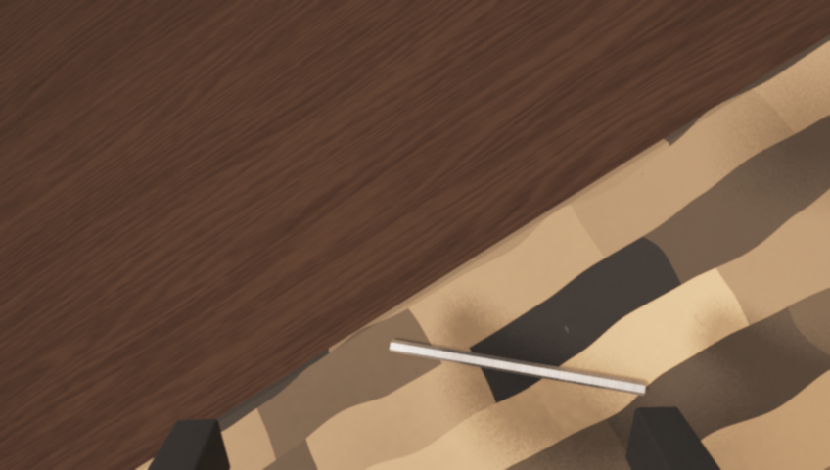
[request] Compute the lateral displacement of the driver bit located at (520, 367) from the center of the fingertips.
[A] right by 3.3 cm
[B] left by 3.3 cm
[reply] A
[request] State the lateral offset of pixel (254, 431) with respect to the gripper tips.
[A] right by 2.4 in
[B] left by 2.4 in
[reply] B
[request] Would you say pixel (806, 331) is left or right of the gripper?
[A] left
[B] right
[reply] B
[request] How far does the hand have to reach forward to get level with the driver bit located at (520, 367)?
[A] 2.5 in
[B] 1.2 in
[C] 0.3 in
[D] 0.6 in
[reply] A
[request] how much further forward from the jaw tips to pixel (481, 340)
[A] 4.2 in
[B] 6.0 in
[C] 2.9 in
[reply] C
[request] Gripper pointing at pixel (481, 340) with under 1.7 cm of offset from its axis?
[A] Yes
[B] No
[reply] B
